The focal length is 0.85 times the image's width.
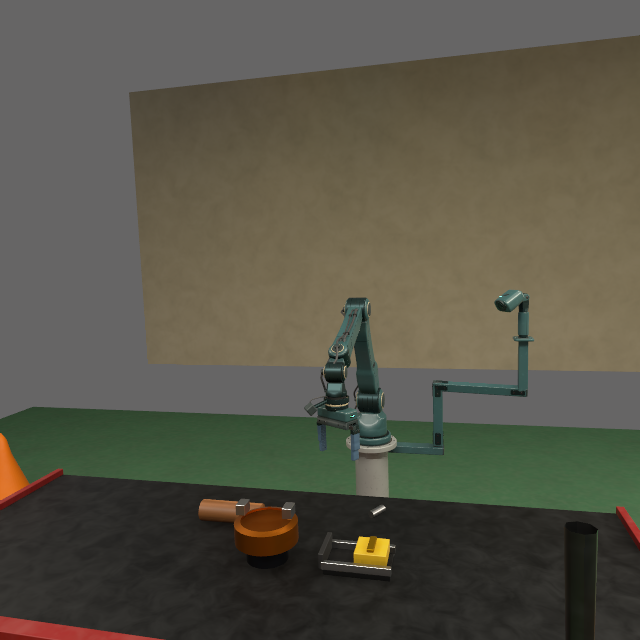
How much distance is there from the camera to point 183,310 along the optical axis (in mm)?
8196

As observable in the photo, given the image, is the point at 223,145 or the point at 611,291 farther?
the point at 223,145

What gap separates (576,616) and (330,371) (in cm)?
82.5

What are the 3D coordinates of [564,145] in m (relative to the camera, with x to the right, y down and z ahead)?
(2.996, -2.138, 6.753)

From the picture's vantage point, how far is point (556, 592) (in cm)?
113.8

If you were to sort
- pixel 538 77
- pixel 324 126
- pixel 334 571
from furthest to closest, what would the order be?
1. pixel 324 126
2. pixel 538 77
3. pixel 334 571

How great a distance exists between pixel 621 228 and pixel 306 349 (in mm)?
4307

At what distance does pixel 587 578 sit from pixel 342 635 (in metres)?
0.490

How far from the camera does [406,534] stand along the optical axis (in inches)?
54.81

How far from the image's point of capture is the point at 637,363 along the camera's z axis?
270.05 inches

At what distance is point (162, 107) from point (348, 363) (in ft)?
24.533

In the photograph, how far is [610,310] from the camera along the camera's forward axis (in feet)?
22.497

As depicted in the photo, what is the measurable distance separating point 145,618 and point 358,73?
7258 mm

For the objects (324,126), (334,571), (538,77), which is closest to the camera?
(334,571)

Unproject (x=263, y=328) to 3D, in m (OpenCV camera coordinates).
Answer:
(-0.814, 0.122, 7.940)

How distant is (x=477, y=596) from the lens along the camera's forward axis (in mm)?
1134

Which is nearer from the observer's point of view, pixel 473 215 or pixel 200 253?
pixel 473 215

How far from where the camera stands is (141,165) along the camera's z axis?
807.1 cm

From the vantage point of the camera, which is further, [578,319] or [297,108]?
[297,108]

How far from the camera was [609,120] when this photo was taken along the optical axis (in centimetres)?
660.8

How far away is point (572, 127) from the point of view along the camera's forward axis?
6708 millimetres

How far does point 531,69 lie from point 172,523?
276.88 inches

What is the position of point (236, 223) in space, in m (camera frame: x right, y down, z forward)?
(-1.188, -1.373, 7.843)
